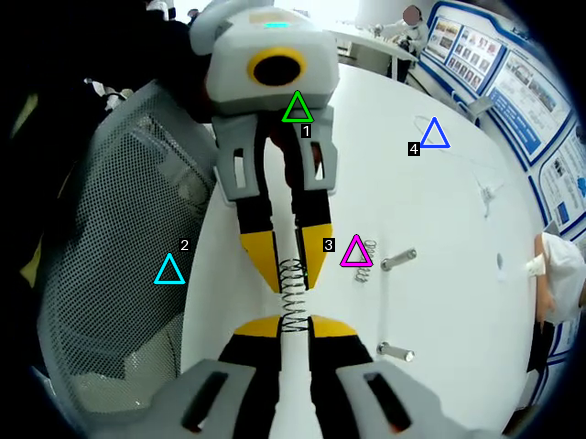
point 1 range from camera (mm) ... 112
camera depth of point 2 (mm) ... 200
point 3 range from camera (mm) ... 231
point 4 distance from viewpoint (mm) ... 386
